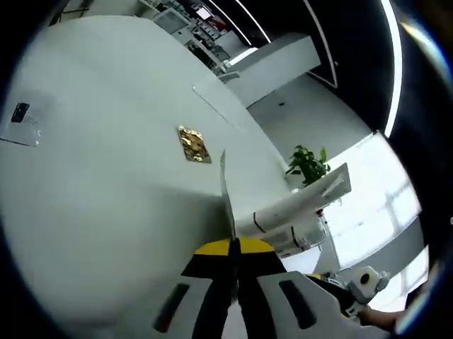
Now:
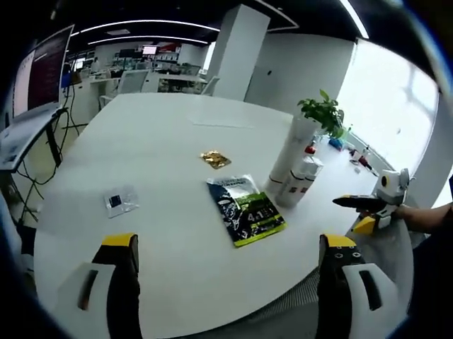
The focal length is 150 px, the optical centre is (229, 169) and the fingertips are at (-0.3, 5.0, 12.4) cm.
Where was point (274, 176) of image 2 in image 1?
[263, 220]
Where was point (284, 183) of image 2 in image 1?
[270, 237]
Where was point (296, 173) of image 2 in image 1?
[298, 236]
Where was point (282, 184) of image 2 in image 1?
[265, 236]
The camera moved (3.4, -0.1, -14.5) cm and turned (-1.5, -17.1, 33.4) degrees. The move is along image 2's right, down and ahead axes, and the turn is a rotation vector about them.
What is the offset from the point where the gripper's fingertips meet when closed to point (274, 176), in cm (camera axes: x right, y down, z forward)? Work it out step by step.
Match in image 1: (263, 220)
Lens distortion: small
Without the rotation = (263, 220) rotated by (1.5, 17.1, -33.4) degrees = (338, 178)
Shift in x = 338 - 274 = 64 px
Pixels from centre = 338 - 229 = 109 px
Depth = (focal length · move right - pixels from centre · move ahead) / shift = (150 · 3.4 - 109 · (-14.5)) / 64 = (510 - (-1580.5)) / 64 = 2090.5 / 64 = 32.7 cm
Right of the camera ≈ 10.3 cm
Down from the camera ≈ 1.5 cm
From the fingertips = (right, down, depth) - fingertips = (10.3, 1.5, 32.7) - (-0.3, 5.0, 12.4) = (10.6, -3.5, 20.3) cm
Would closing now pinch that exact spot? no
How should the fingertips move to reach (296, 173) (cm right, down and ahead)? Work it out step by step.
Match in image 1: (298, 236)
Lens distortion: too large to triangulate
Estimated depth ≈ 27.1 cm
Right of the camera ≈ 13.0 cm
Down from the camera ≈ 0.8 cm
From the fingertips = (right, down, depth) - fingertips = (13.0, 0.8, 27.1) - (-0.3, 5.0, 12.4) = (13.3, -4.2, 14.7) cm
Would closing now pinch that exact spot? no
